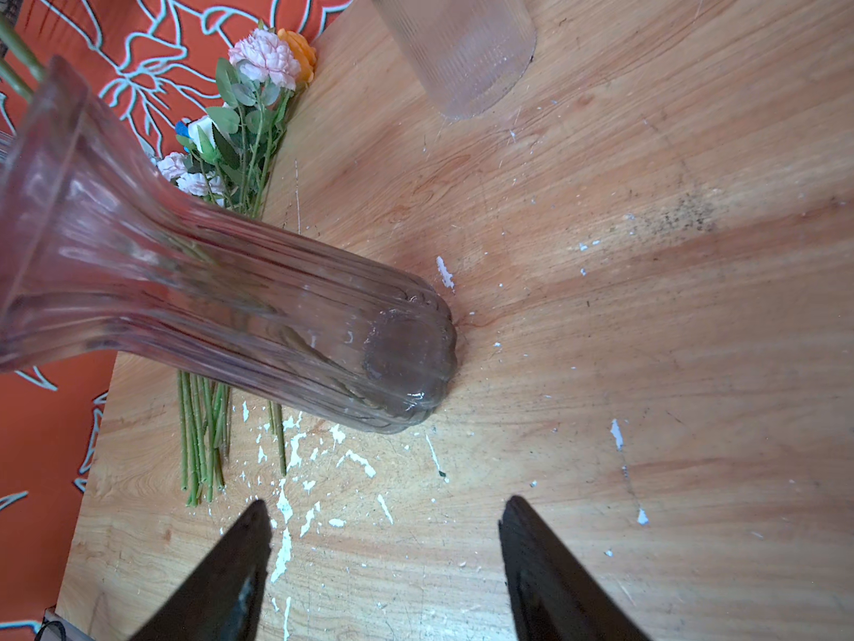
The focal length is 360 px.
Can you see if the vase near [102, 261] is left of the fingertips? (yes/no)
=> yes
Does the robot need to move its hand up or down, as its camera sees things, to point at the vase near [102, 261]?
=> I'd say up.
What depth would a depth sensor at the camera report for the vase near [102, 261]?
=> About 0.099 m.
